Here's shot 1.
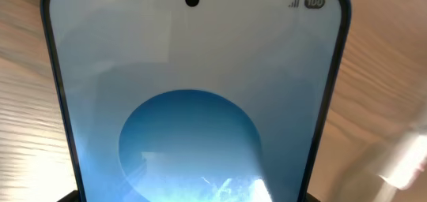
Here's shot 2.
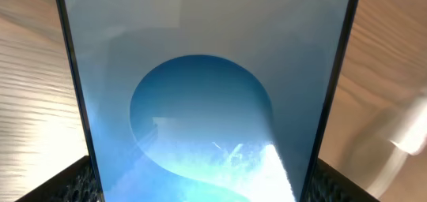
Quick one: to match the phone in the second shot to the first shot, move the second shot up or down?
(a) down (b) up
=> (a)
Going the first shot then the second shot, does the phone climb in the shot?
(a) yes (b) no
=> (a)
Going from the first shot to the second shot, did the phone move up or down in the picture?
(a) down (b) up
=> (b)
